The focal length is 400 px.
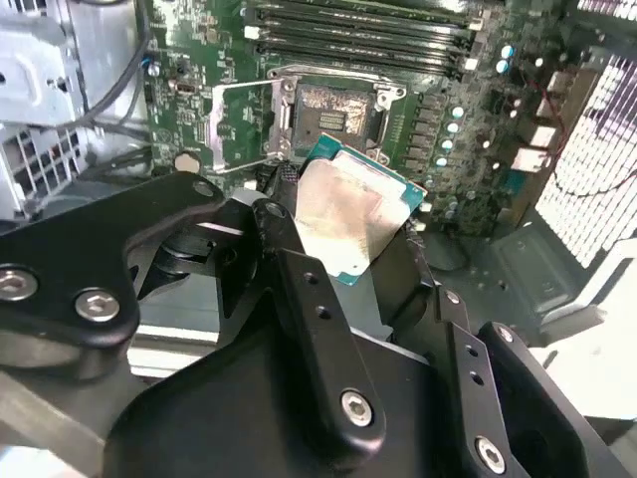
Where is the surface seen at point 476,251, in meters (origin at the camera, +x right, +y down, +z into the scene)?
(0.138, 0.012, 0.341)

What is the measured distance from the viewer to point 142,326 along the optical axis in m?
0.23

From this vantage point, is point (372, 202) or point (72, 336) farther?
point (372, 202)

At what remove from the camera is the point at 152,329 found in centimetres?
22.8

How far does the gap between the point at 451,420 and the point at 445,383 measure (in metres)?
0.01

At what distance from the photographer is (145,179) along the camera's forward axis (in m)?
0.36

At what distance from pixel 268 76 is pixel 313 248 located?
0.18 meters

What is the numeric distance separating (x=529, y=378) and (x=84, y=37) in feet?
1.14

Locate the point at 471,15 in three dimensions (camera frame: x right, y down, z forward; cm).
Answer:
(10.3, -14.8, 26.1)

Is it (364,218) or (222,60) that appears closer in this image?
(364,218)

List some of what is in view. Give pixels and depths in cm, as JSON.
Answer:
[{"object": "cpu cover", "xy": [244, 123], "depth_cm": 30.9}]

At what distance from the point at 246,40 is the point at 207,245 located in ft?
0.72

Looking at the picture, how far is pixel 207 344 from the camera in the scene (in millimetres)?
233

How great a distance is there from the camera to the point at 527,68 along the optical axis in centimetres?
27.8

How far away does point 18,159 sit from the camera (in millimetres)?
259

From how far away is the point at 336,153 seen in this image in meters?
0.13

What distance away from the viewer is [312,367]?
65mm
